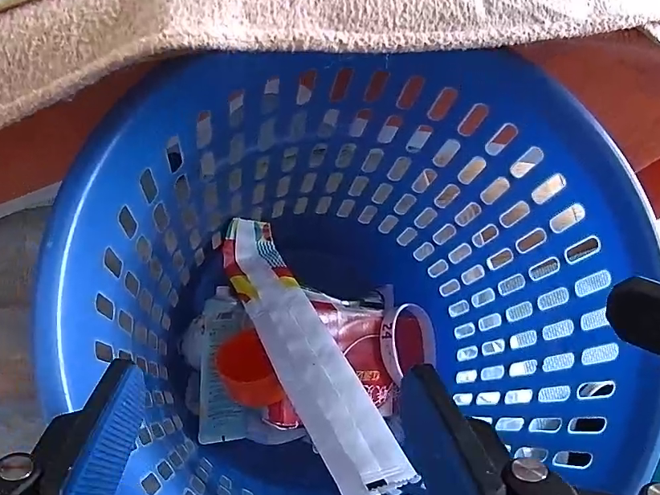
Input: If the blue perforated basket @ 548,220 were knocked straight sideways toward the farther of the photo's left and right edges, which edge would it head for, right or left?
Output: left
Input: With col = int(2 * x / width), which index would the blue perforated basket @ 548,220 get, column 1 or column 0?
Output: column 1
